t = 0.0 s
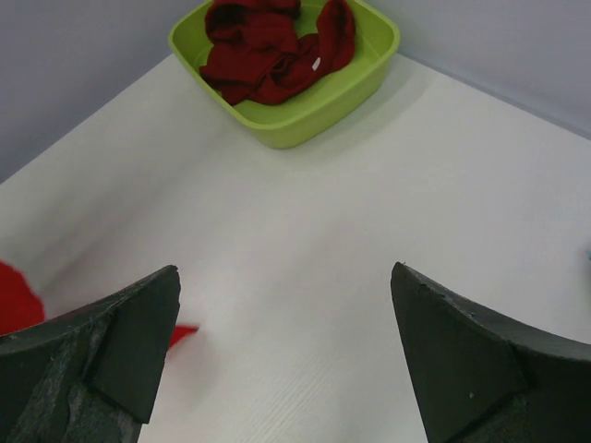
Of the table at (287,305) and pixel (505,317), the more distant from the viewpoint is the table at (287,305).
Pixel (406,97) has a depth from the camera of 56.0 cm.
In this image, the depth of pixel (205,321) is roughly 45.7 cm.
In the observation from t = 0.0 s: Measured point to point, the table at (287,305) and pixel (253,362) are 7.6 cm apart.
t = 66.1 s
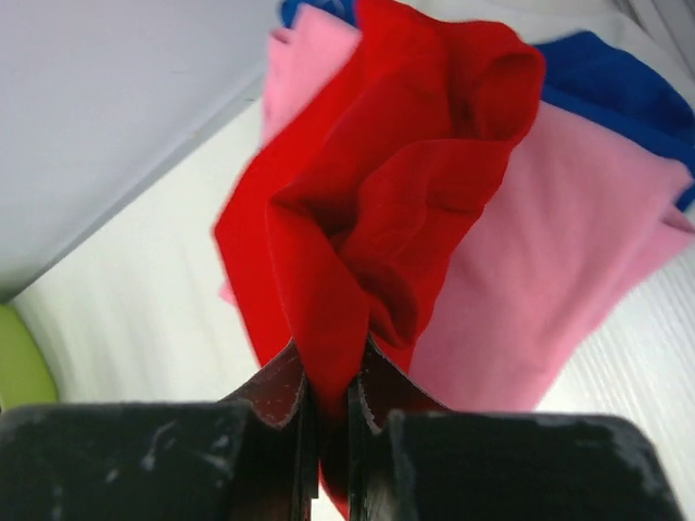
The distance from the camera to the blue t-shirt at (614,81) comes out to 20.2 cm.
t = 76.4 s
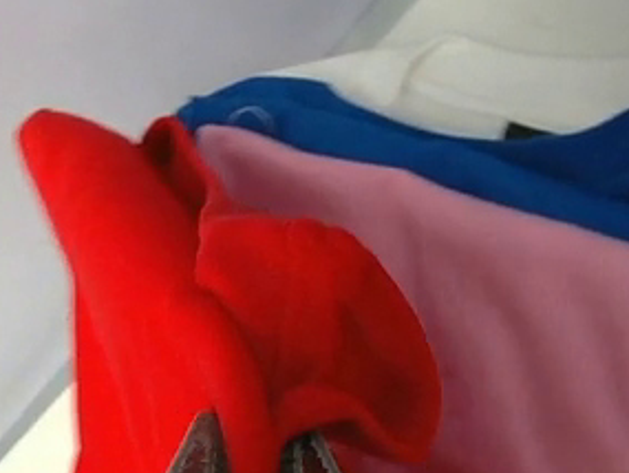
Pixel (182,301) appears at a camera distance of 14.6 cm.
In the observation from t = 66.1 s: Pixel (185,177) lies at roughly 46.8 cm from the camera.
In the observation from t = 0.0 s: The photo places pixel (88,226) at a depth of 56.6 cm.
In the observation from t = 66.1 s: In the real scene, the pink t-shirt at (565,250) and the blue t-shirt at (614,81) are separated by 8.4 cm, point to point.
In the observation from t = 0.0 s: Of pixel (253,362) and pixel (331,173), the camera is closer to pixel (253,362).
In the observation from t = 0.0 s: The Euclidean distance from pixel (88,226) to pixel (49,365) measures 57.3 cm.
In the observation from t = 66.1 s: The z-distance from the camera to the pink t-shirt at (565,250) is 20.9 cm.
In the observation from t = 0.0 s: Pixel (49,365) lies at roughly 6.7 cm from the camera.
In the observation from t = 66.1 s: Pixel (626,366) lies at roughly 27.3 cm from the camera.
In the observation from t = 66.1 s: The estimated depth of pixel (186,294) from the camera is 48.1 cm.
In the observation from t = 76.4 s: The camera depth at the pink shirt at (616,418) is 23.2 cm.
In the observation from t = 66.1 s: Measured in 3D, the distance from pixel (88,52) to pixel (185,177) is 15.9 cm.
